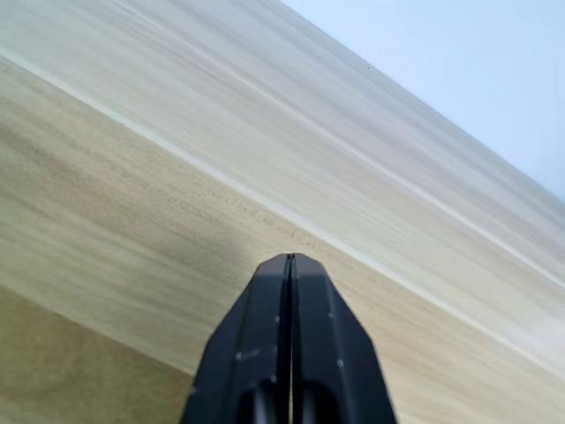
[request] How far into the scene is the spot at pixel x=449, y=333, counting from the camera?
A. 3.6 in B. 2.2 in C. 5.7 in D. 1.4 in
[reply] C. 5.7 in
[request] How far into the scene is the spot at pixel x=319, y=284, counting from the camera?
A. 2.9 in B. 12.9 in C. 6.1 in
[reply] A. 2.9 in
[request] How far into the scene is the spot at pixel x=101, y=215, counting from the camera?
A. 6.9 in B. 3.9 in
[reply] B. 3.9 in
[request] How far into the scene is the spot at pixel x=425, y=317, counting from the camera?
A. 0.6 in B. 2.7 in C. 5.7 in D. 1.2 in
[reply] C. 5.7 in
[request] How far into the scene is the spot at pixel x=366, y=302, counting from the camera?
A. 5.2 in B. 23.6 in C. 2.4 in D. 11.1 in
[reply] A. 5.2 in
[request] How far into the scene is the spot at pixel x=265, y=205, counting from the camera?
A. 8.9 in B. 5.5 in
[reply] B. 5.5 in
